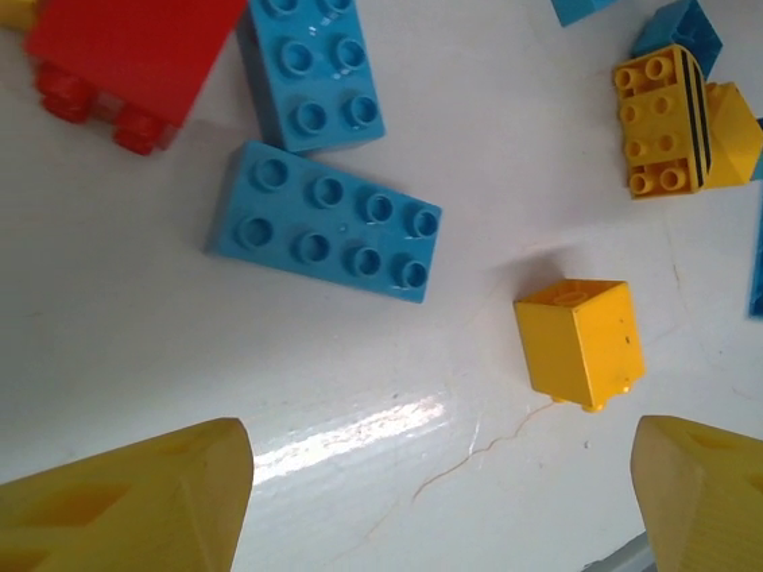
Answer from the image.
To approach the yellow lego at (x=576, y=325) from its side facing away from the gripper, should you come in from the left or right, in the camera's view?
right
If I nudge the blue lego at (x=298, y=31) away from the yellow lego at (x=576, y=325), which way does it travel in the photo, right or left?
left
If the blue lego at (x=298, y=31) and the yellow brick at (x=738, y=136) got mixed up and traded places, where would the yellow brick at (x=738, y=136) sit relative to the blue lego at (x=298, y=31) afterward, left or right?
left
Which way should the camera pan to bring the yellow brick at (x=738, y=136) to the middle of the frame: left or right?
right
